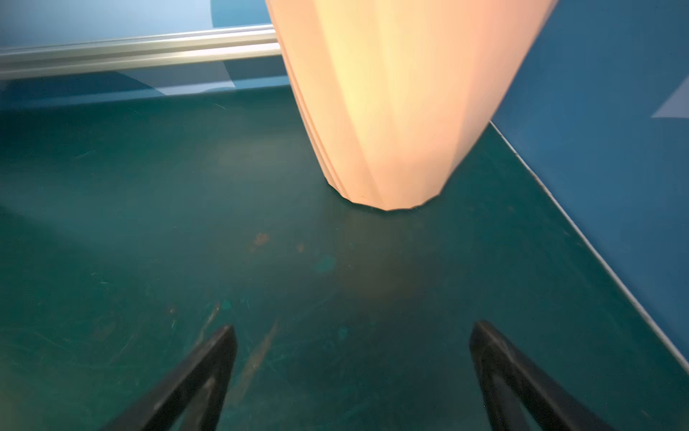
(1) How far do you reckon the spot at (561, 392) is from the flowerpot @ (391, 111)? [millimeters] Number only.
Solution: 133
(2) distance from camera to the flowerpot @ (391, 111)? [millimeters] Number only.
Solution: 149
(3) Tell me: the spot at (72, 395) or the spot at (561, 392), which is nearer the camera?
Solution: spot at (561, 392)
